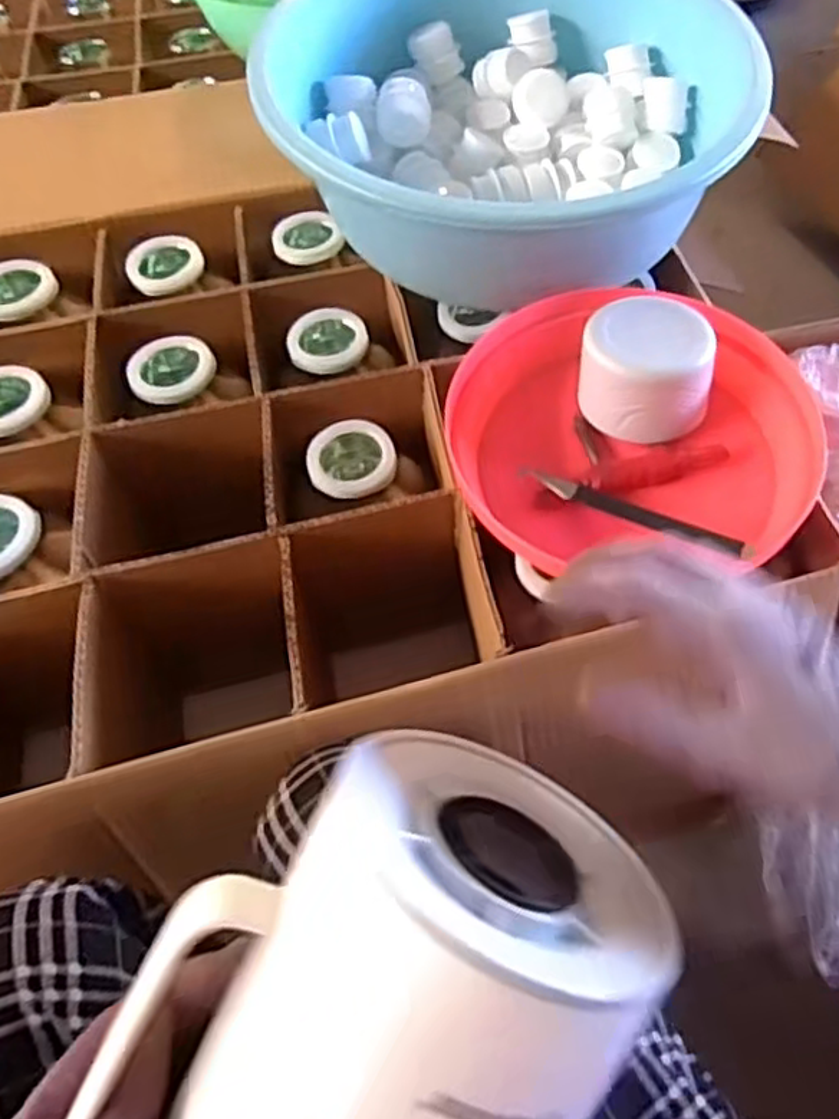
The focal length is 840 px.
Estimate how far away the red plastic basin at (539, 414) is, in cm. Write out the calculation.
Opposite edges: (443, 433), (825, 433)
True size: about 24.3 cm
Size in the image = 825 - 443 = 382 px
Distance = focal length * true size / size in the image = 840 * 24.3 / 382 = 53.4 cm
